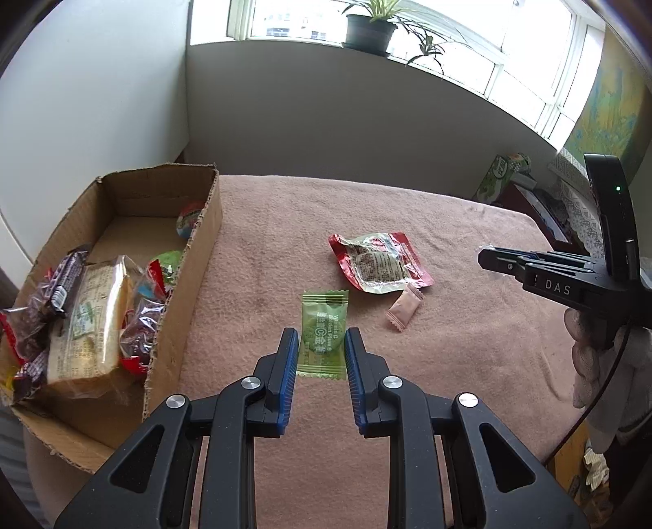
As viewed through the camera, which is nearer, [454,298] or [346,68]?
[454,298]

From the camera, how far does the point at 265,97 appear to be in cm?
56.9

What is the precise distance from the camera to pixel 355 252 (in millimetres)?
244

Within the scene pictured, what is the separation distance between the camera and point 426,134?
2.304 ft

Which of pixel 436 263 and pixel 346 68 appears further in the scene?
pixel 346 68

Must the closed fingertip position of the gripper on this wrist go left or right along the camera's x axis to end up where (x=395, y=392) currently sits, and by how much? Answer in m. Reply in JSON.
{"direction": "right", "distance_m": 0.024}

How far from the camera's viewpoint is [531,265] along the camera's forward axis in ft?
0.410

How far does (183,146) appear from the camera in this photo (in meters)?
0.595

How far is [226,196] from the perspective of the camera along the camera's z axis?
281mm

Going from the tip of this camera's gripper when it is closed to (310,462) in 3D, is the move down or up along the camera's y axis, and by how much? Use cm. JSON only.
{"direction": "down", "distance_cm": 9.4}

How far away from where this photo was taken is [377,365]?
0.090 meters

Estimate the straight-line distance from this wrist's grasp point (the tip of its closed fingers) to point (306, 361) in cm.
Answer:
1.7

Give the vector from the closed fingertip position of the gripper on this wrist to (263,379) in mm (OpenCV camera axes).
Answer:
(-20, 4, -49)

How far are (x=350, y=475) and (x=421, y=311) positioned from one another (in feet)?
0.527

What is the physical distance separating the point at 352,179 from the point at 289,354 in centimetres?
81.9

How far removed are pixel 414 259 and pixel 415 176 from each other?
0.706 metres

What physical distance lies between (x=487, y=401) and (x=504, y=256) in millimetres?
133

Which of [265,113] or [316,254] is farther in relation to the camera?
[265,113]

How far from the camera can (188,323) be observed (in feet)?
0.560

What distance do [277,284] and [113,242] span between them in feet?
0.646

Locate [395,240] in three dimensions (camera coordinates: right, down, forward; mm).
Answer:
(85, -34, 276)

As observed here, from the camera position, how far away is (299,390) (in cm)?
16.4

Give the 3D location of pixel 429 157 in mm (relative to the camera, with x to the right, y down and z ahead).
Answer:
(387, -405, 772)

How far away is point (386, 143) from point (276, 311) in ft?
2.403

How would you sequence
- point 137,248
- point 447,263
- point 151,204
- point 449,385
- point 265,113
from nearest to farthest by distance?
point 449,385, point 137,248, point 151,204, point 447,263, point 265,113

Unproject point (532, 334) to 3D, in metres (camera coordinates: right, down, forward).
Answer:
(0.266, 0.081, 0.225)

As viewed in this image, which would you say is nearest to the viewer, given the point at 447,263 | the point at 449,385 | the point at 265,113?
the point at 449,385
